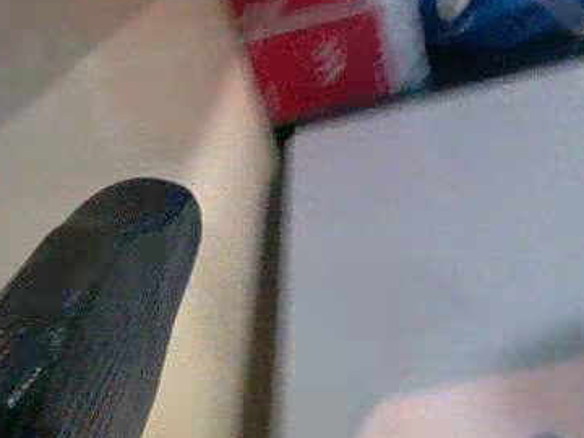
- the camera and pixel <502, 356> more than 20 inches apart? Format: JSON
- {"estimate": false}
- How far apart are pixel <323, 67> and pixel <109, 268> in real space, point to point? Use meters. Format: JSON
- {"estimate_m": 0.678}
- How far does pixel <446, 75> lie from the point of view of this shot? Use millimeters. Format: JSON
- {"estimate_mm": 750}
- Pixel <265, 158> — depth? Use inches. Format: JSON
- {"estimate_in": 27.0}
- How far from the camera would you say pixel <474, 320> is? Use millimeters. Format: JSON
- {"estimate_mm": 362}
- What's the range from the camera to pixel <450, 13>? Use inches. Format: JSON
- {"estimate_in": 28.2}
